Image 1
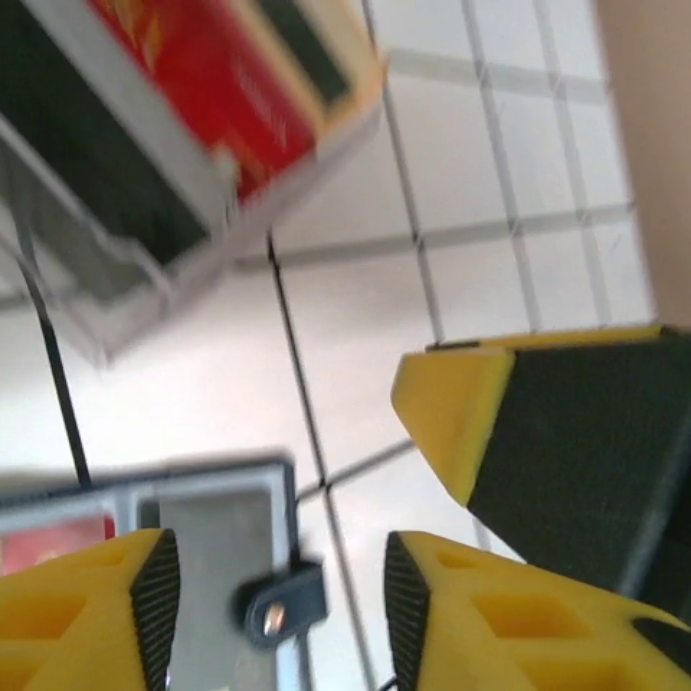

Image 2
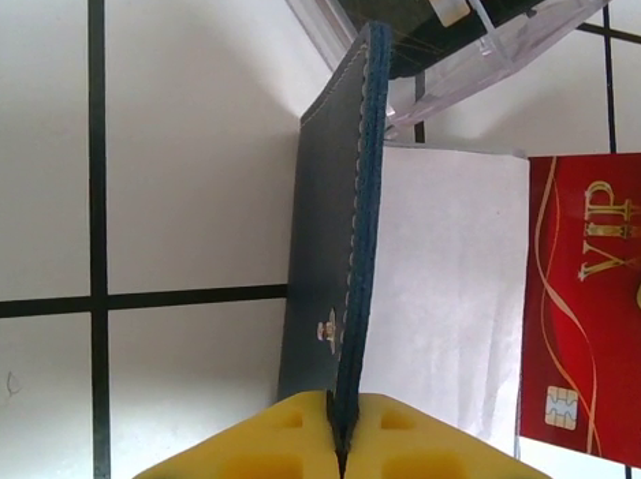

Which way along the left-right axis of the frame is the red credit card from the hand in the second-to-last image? left
